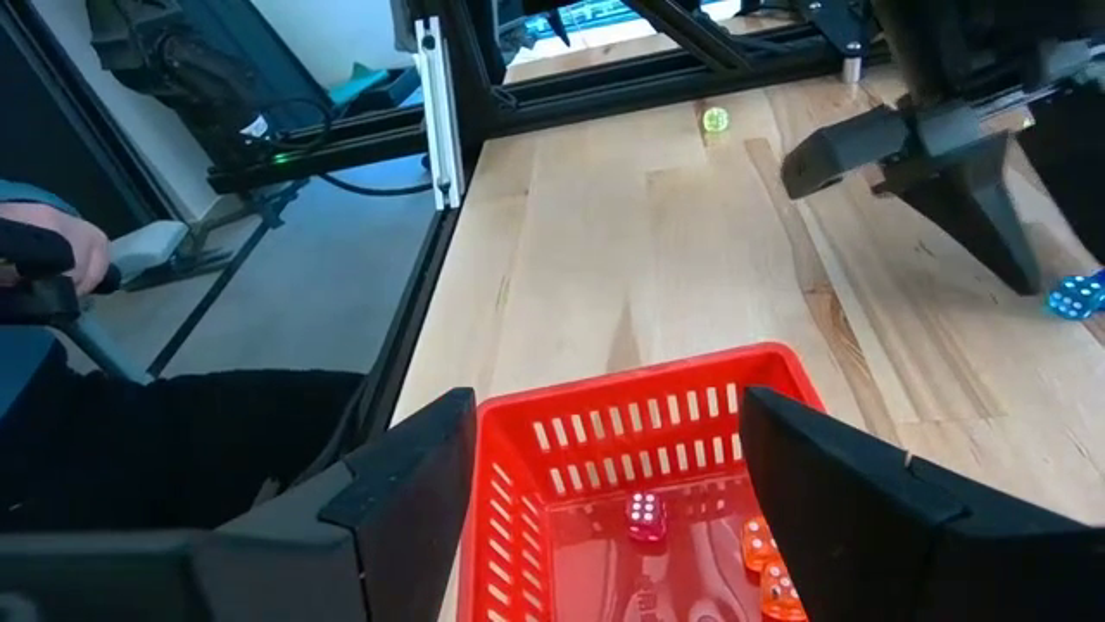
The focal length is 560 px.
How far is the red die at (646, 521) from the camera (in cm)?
20.2
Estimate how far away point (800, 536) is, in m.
0.084
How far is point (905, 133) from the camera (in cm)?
22.5
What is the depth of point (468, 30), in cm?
45.4
